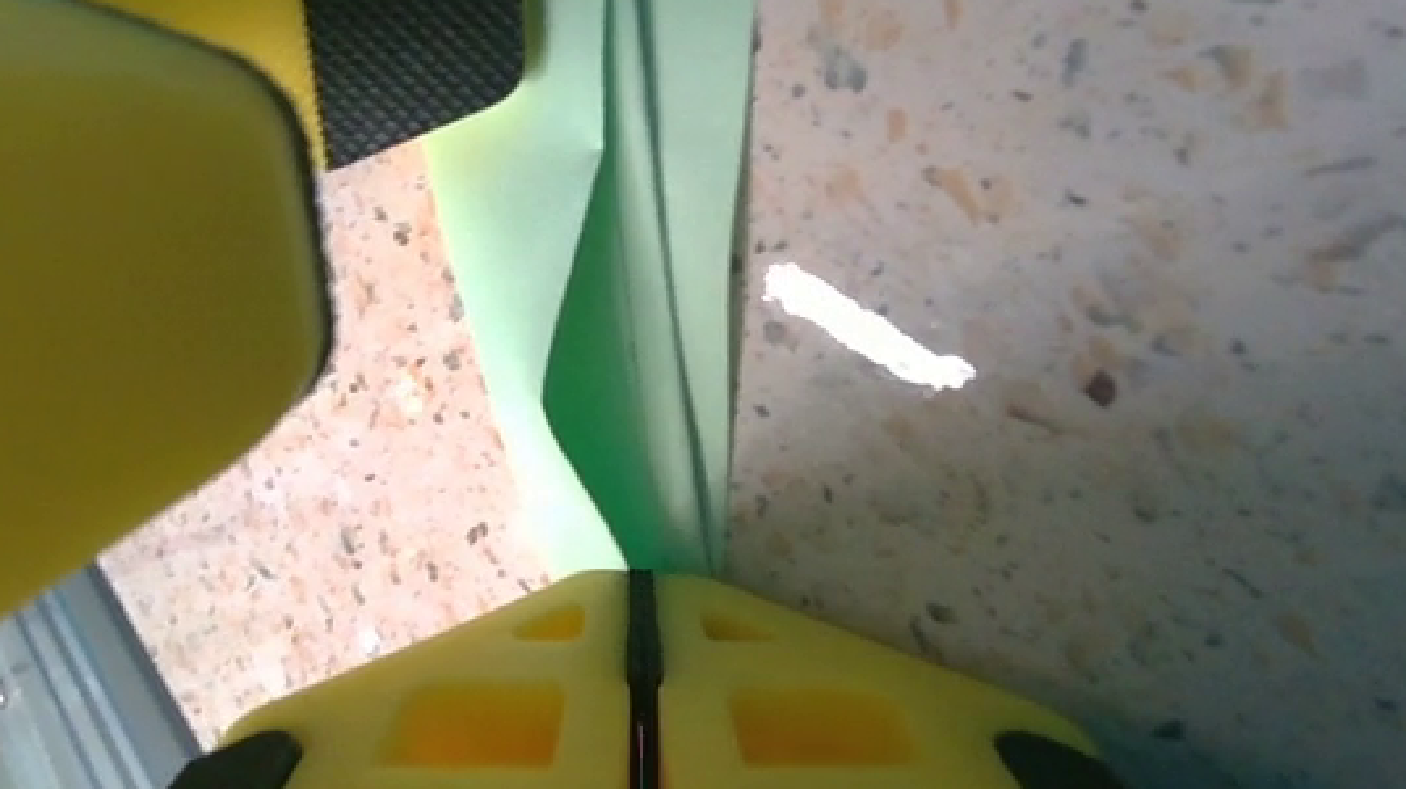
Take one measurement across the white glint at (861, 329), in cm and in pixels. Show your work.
Physical size ≈ 1.7 cm
Edge pixels: (767, 276), (961, 385)
Apparent size = √((961 − 767)² + (385 − 276)²) = 223 px
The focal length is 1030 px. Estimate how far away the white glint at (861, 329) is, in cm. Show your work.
Distance from the camera = focal length × physical size ÷ apparent size = 1030 × 1.7 ÷ 223 = 7.9 cm
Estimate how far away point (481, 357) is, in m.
0.112
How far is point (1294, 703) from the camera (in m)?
0.058
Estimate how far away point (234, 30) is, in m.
0.089
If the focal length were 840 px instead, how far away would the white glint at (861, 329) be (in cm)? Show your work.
Distance from the camera = focal length × physical size ÷ apparent size = 840 × 1.7 ÷ 223 = 6.4 cm
